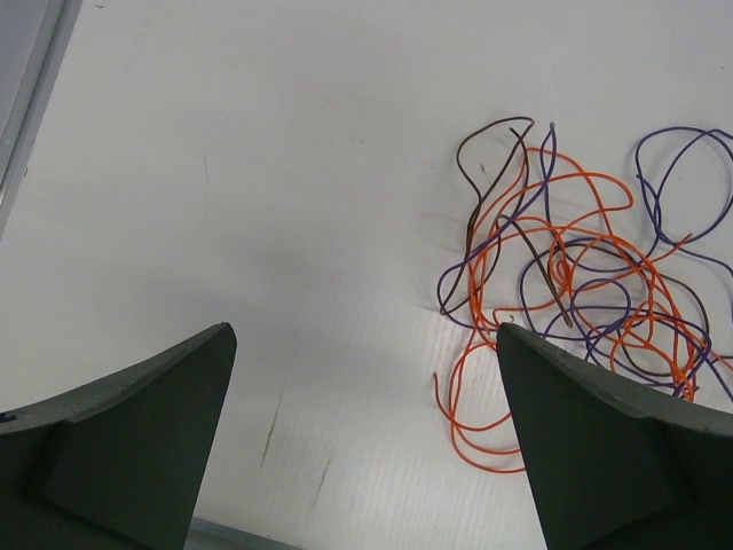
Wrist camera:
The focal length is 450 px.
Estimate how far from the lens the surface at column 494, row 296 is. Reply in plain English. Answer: It's 30 centimeters away.
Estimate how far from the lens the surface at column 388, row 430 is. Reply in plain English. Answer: Looks like 29 centimeters.
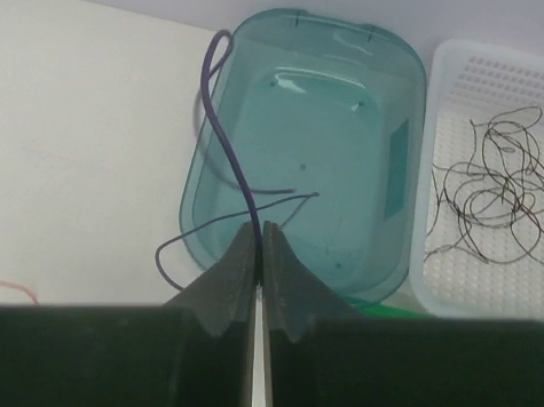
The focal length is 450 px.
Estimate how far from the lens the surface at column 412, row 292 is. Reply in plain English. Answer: It's 47 centimeters away.
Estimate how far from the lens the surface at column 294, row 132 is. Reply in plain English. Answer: Looks like 61 centimeters.
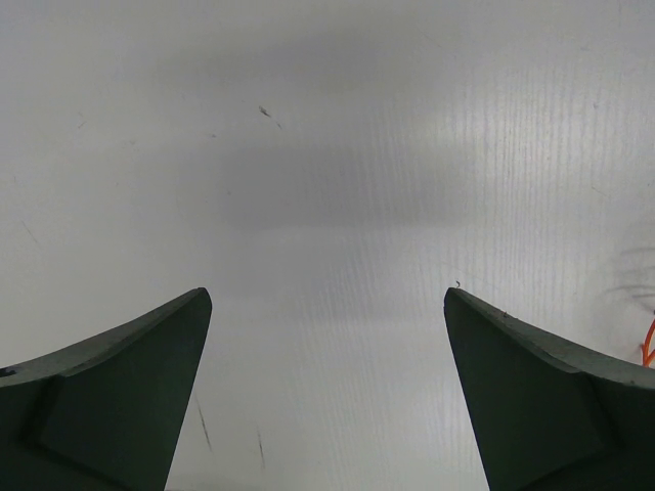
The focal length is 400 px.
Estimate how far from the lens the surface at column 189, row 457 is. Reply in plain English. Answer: It's 30 centimeters away.
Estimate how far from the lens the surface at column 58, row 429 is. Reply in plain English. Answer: Looks like 7 centimeters.
